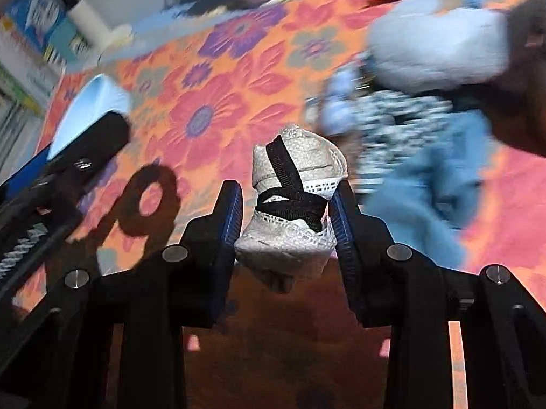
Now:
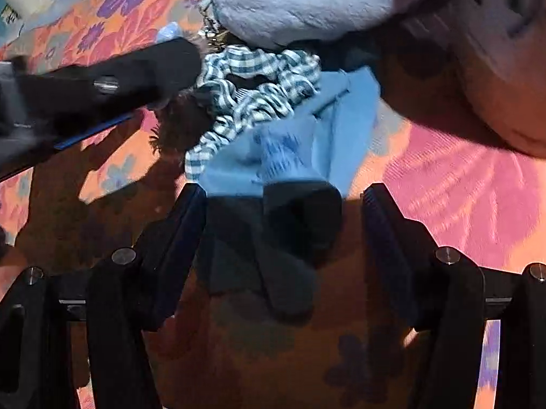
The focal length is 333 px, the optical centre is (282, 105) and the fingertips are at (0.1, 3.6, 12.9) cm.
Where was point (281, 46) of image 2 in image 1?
[419, 92]
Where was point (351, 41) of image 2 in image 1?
[462, 92]
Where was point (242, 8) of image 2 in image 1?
[400, 64]
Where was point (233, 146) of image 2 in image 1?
[406, 163]
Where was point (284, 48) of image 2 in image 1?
[420, 94]
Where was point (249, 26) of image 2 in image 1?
[401, 77]
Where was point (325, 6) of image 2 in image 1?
[462, 66]
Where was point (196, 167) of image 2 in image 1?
[375, 181]
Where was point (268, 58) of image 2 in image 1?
[411, 101]
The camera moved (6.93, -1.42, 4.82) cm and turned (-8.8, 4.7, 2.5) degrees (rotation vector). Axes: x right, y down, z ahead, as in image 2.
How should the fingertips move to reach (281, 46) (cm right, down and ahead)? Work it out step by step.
Same point in image 1: (419, 92)
Lens distortion: too large to triangulate
Estimated depth ≈ 14.5 cm
Right of the camera = (x - centre x) · depth / focal length = (281 - 282) · 14.5 / 333 = 0.0 cm
Down from the camera = (y - centre y) · depth / focal length = (46 - 105) · 14.5 / 333 = -2.6 cm
From the fingertips = (right, down, depth) - fingertips = (0.0, -2.6, 14.5) - (0.1, 3.6, 12.9) = (-0.1, -6.2, 1.6) cm
Between the fingers? no
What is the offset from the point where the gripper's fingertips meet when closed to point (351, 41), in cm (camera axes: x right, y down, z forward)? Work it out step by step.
Same point in image 1: (462, 92)
Lens distortion: too large to triangulate
Estimated depth ≈ 15.2 cm
Right of the camera ≈ 3.3 cm
Down from the camera ≈ -3.0 cm
From the fingertips = (right, down, depth) - fingertips = (3.3, -3.0, 15.2) - (0.1, 3.6, 12.9) = (3.2, -6.6, 2.3) cm
Between the fingers? no
